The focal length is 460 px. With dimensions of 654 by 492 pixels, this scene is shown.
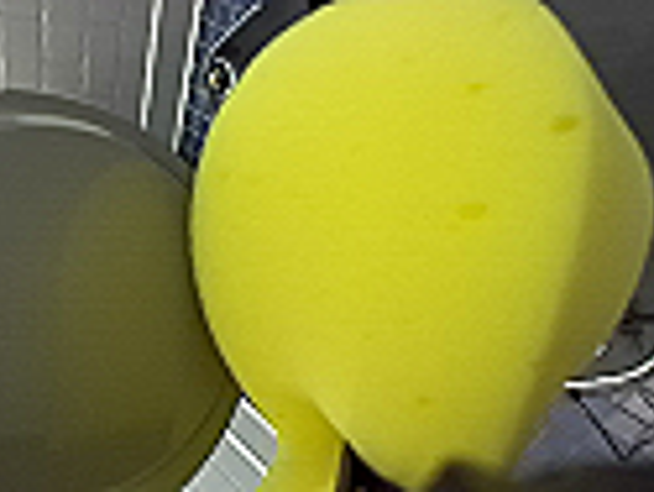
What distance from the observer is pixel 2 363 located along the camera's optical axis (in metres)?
0.106

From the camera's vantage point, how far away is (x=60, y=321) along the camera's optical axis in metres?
0.116

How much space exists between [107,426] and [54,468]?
0.015 metres

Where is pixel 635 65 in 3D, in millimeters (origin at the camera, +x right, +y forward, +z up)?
(250, 377, 146)

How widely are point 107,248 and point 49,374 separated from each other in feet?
0.117

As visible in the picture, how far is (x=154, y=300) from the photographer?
0.437 feet

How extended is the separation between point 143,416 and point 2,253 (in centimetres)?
5.7

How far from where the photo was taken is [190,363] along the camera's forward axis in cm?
13.9

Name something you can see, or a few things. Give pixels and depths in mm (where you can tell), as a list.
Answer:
- bright yellow sponge [421,227]
- glossy lid [13,295]: 110 mm

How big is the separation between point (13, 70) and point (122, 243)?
891 mm

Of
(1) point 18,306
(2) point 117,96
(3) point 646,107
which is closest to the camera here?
(1) point 18,306

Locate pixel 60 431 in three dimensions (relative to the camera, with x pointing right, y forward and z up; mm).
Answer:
(-68, 113, -47)

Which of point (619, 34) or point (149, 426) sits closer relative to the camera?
point (149, 426)

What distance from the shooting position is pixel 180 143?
1127 mm

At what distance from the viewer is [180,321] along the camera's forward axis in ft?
0.453

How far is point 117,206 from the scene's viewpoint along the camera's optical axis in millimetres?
130

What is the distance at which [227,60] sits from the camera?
0.655 meters

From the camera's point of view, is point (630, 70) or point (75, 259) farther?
point (630, 70)
